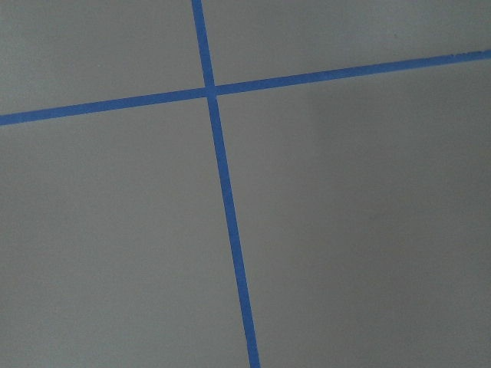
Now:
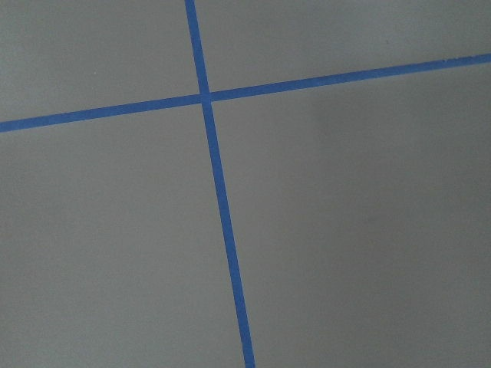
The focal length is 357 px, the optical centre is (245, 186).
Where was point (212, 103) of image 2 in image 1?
[218, 97]
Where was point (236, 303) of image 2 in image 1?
[241, 300]
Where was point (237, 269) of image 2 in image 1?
[242, 265]
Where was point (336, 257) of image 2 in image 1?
[342, 254]
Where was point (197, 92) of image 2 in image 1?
[202, 85]
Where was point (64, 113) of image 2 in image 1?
[67, 106]
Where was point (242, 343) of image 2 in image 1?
[246, 341]
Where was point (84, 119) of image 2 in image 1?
[88, 113]
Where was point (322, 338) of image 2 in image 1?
[327, 336]
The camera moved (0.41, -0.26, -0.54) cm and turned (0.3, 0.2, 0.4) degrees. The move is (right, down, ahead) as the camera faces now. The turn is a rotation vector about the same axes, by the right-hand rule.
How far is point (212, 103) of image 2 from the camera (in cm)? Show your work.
Match in image 1: (218, 97)
Lens distortion: small
Without the rotation = (218, 97) rotated by (-0.3, -0.2, -0.4) degrees = (216, 99)
Shift in x = 216 - 212 = 4 px, too small to triangulate
Estimated depth ≈ 36.9 cm
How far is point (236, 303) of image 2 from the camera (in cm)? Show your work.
Match in image 1: (241, 300)
Lens distortion: small
Without the rotation = (241, 300) rotated by (-0.3, -0.2, -0.4) degrees = (241, 302)
Shift in x = 241 - 236 = 5 px, too small to triangulate
Estimated depth ≈ 36.0 cm
